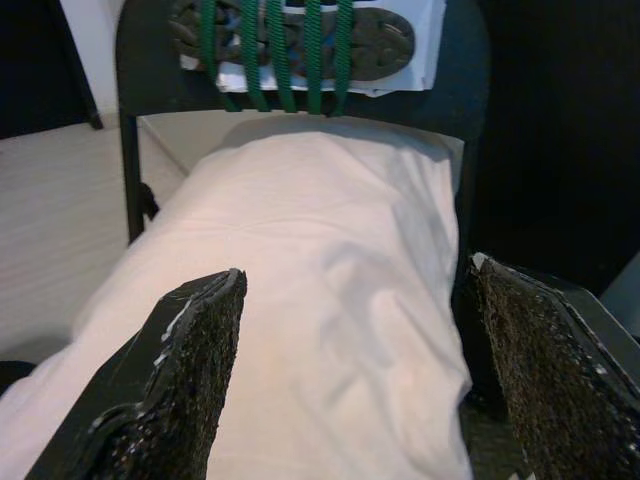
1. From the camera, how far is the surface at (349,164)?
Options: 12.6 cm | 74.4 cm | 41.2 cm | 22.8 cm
41.2 cm
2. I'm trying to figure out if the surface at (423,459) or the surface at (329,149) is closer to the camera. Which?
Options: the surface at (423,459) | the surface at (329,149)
the surface at (423,459)
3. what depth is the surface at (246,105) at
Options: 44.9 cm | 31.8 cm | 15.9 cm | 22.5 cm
44.9 cm
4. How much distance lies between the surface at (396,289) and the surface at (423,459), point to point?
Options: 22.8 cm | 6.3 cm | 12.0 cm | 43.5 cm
12.0 cm
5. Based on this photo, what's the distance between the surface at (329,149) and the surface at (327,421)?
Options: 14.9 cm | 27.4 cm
27.4 cm
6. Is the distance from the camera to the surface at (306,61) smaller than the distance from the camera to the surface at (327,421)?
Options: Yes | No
No
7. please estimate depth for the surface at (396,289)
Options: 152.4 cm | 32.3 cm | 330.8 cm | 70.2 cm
32.3 cm
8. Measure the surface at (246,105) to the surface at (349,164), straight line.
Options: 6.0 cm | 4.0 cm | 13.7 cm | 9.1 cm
13.7 cm
